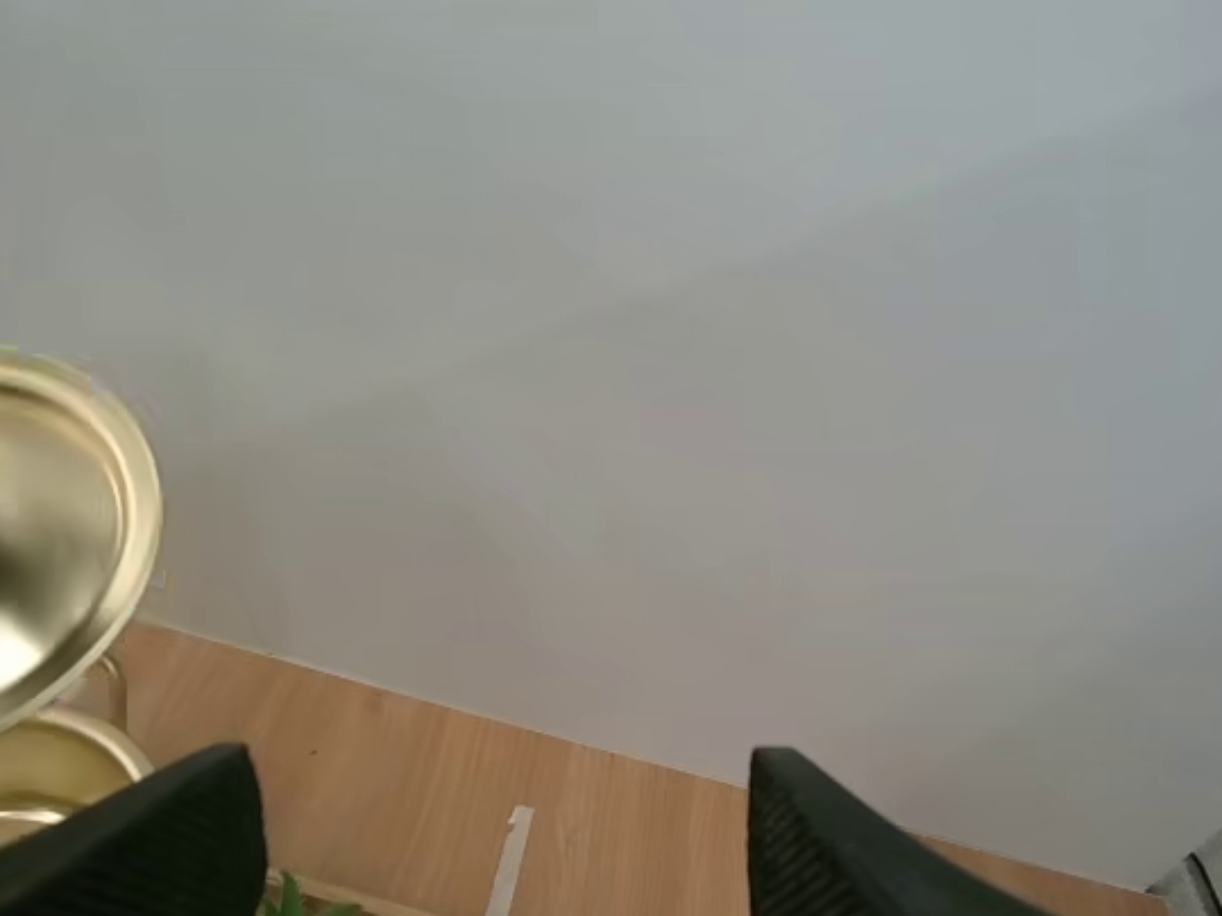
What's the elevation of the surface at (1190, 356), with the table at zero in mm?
Its height is 346 mm.
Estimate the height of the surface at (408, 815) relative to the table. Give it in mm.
Its height is 0 mm.
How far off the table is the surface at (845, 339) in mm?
It's 312 mm up.
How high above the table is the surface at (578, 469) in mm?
Its height is 208 mm.
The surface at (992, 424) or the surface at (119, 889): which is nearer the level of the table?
It's the surface at (992, 424).
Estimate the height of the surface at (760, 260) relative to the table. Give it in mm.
It's 335 mm up.
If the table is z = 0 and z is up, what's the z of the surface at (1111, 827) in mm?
Its height is 52 mm.
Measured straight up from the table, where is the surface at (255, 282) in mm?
It's 261 mm up.
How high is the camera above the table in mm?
It's 465 mm up.
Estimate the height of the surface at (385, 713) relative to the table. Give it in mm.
It's 0 mm up.
